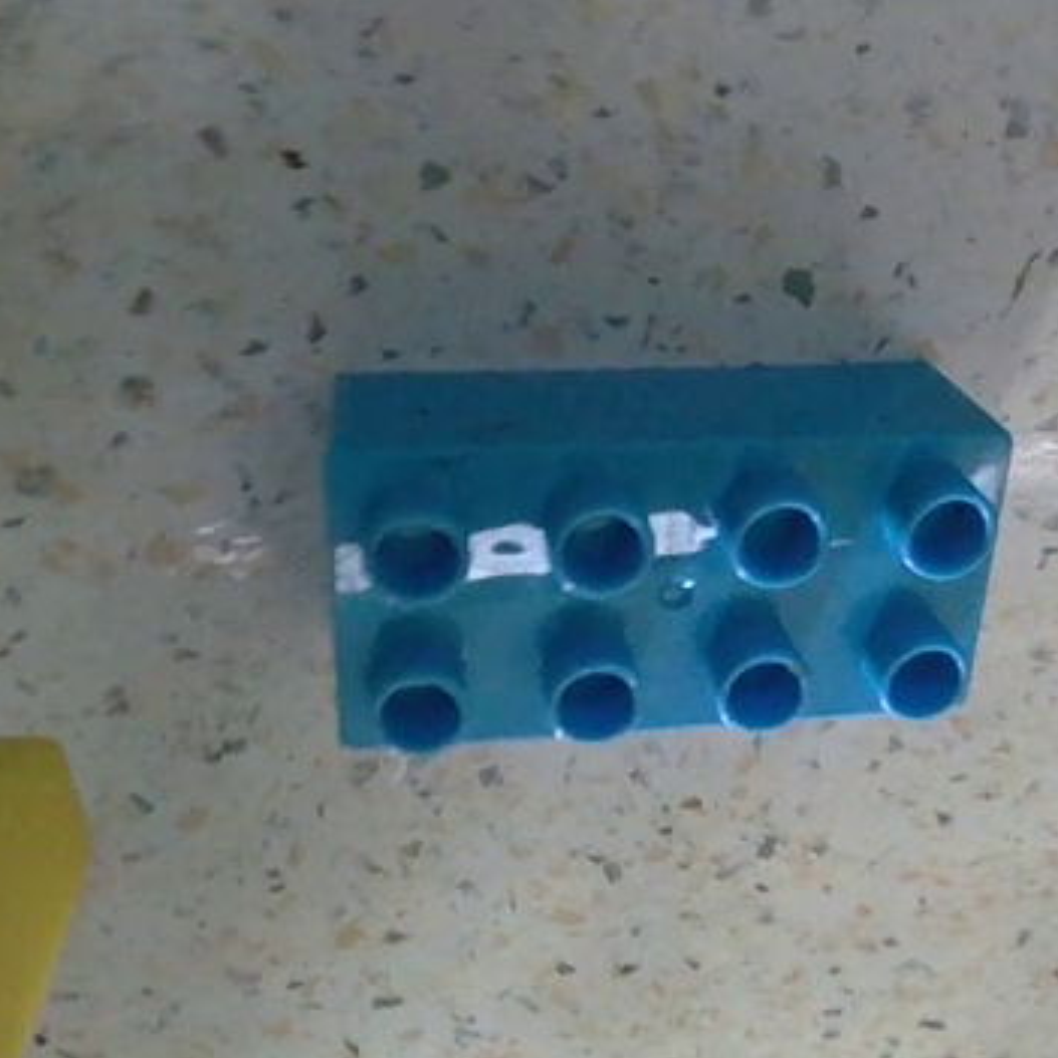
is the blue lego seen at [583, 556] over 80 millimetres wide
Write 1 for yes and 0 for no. 0
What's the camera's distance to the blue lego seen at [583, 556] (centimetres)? 10.5
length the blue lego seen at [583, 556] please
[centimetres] 6.0
